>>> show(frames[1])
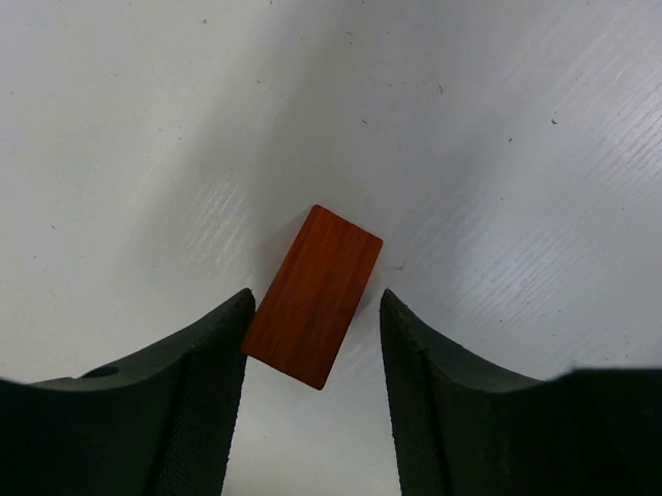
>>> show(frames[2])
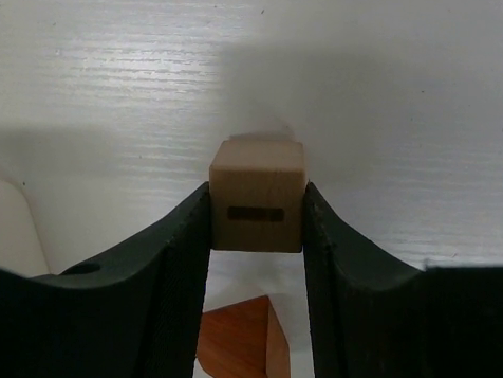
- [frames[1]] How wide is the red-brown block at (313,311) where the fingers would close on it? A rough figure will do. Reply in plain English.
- Maybe 3 cm.
